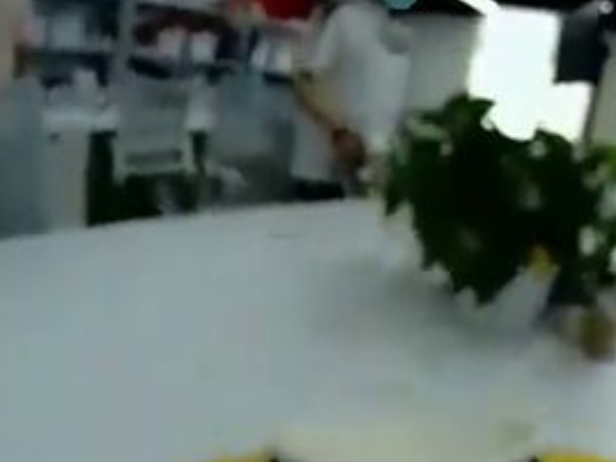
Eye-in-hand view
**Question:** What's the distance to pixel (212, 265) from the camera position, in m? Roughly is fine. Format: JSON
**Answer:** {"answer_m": 0.74}

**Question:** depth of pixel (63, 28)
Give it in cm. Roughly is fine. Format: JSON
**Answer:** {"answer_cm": 404}

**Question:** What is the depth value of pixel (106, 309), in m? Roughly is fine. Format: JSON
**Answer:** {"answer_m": 0.56}

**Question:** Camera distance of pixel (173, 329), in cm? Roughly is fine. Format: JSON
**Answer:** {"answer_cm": 54}

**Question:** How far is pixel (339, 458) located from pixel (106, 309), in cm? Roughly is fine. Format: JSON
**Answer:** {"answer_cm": 54}

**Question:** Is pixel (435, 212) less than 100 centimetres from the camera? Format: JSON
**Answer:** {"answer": true}

